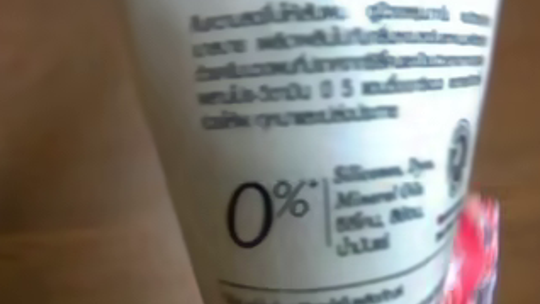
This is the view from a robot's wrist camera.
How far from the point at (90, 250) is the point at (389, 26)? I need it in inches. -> approx. 14.5 inches
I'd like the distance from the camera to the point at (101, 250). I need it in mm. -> approx. 390 millimetres
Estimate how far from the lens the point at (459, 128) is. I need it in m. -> approx. 0.063 metres
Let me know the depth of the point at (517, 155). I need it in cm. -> approx. 47.6 centimetres
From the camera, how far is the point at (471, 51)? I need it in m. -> approx. 0.063 metres
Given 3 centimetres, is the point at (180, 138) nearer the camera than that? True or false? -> false
